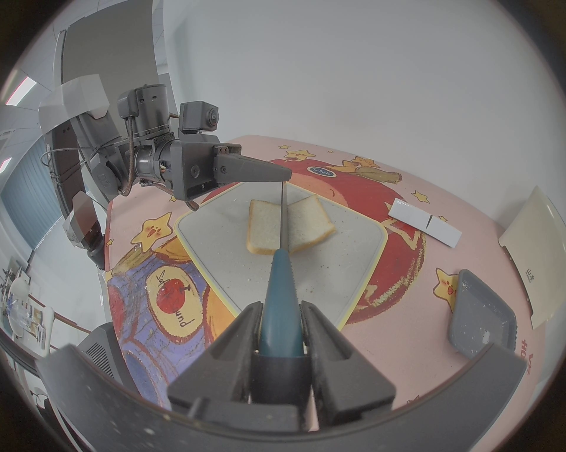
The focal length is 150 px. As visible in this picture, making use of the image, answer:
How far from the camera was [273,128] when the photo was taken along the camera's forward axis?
1.707 ft

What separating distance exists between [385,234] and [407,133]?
307mm

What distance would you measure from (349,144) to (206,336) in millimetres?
512

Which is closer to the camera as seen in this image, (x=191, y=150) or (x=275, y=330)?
(x=275, y=330)

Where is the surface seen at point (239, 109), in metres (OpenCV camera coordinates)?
(-0.189, -0.510, 0.555)

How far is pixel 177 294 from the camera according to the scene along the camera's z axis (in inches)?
5.50

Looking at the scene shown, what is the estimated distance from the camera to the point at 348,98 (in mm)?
312

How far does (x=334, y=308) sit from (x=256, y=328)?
0.091 metres

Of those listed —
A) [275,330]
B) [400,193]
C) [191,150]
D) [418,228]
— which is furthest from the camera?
[400,193]

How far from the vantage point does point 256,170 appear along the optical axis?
5.42 inches

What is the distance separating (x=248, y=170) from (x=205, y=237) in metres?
0.114

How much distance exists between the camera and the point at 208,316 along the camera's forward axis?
0.126 metres

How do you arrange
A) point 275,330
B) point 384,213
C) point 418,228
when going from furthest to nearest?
point 384,213, point 418,228, point 275,330

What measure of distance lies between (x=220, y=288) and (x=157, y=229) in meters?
0.172

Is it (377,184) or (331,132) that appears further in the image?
(331,132)

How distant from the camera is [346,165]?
0.341 metres

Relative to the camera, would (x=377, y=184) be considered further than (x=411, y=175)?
No

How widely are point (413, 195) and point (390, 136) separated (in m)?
0.177

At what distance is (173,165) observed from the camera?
0.107 m

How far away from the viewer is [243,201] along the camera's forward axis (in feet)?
0.810

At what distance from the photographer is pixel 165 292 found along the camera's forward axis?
14.0cm

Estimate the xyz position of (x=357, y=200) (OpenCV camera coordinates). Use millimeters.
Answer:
(127, -42, 241)

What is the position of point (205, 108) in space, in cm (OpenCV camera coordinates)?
(-7.8, -11.9, 12.1)
